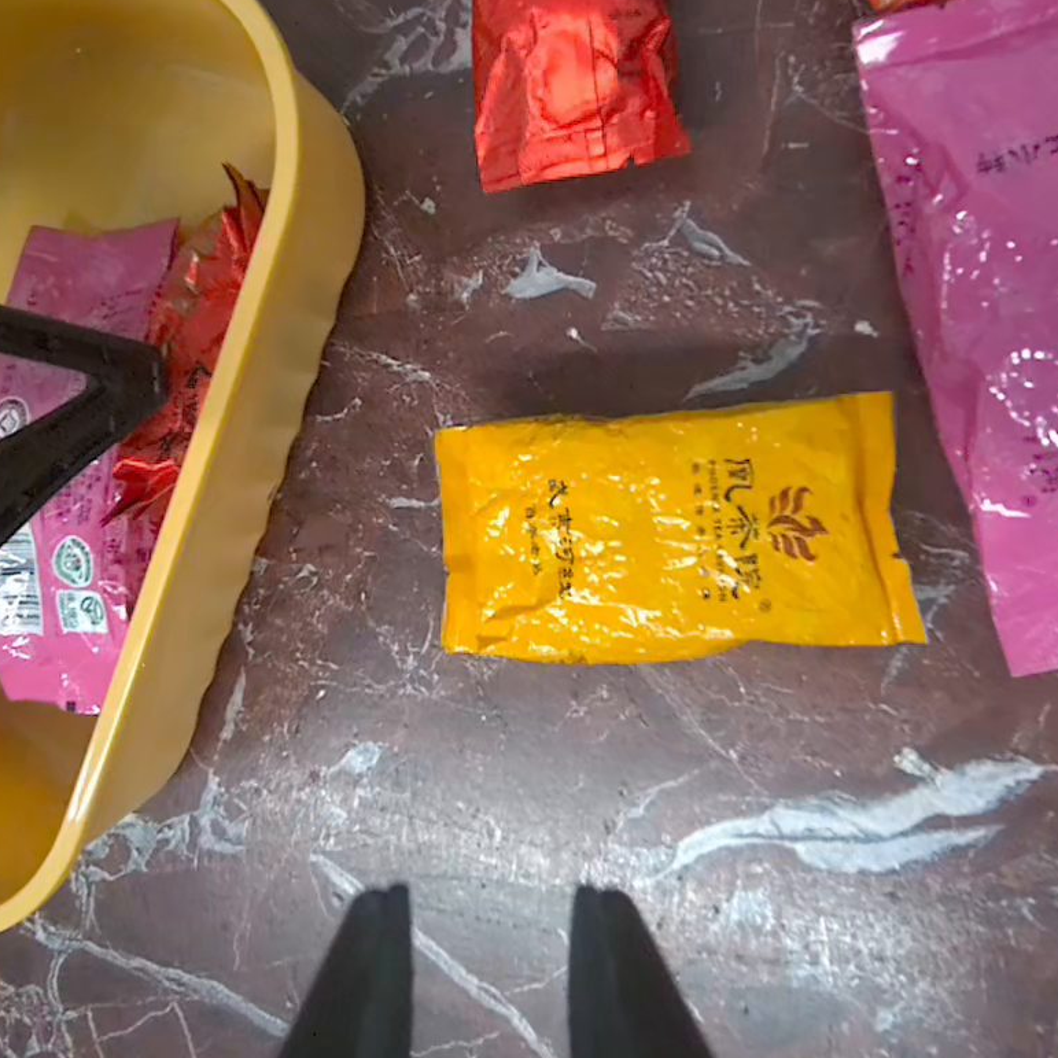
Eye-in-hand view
Operator: How long would the yellow tea bag be if I held it up to a ruler?
A: 5.0cm B: 10.6cm C: 22.9cm
Robot: B
Operator: If I'm looking through this camera, how far away is the box?
A: 41.9cm B: 23.1cm
Robot: B
Operator: Tell me the distance between the camera and the yellow tea bag.
A: 10.3cm B: 93.1cm C: 21.4cm D: 44.7cm
Robot: C
